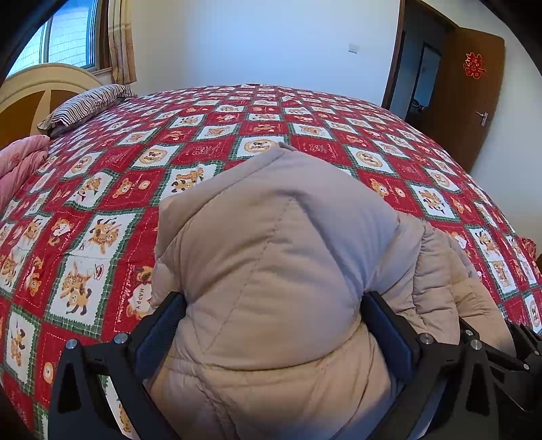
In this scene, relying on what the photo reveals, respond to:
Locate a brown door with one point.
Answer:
(471, 98)

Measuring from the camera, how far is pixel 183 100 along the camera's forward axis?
0.647 metres

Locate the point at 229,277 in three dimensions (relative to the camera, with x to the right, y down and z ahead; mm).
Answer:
(-18, 19, 86)

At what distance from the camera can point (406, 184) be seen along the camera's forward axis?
0.969ft

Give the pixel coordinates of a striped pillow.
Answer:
(88,105)

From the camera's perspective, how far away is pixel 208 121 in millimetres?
427

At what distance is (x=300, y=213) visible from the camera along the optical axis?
9.0cm

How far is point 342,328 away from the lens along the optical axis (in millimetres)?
84

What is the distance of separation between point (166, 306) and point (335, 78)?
87.44 inches

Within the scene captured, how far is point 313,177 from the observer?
0.100 meters

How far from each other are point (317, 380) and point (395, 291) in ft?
0.229

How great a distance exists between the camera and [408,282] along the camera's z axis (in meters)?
0.104

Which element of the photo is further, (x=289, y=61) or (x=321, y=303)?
(x=289, y=61)

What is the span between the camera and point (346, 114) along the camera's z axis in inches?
23.36

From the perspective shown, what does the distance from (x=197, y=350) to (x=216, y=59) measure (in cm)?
213.3

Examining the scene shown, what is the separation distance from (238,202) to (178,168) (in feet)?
0.780

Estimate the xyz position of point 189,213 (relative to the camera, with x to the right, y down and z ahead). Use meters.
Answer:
(-0.043, -0.011, 0.101)

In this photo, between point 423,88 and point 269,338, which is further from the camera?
point 423,88

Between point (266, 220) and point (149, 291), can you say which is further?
point (149, 291)
